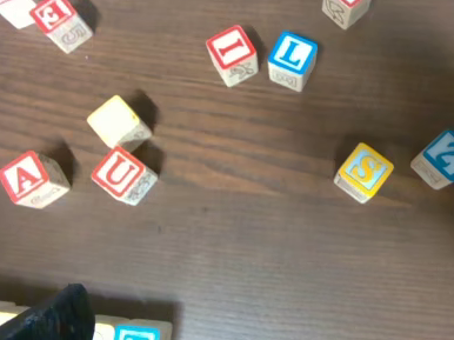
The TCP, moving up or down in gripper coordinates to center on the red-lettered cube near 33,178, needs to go 48mm down.
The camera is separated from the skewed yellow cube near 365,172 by 269mm.
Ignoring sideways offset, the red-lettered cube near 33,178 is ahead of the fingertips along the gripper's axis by 175mm.
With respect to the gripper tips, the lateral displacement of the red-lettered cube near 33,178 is 177mm left.
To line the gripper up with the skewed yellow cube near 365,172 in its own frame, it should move 62mm right and 41mm down.
